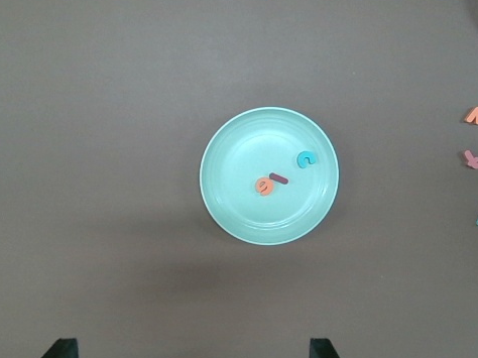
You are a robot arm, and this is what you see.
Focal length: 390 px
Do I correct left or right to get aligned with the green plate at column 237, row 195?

right

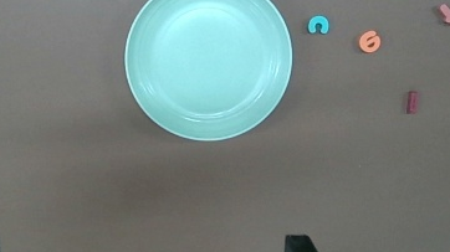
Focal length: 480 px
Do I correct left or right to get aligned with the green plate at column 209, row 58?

right

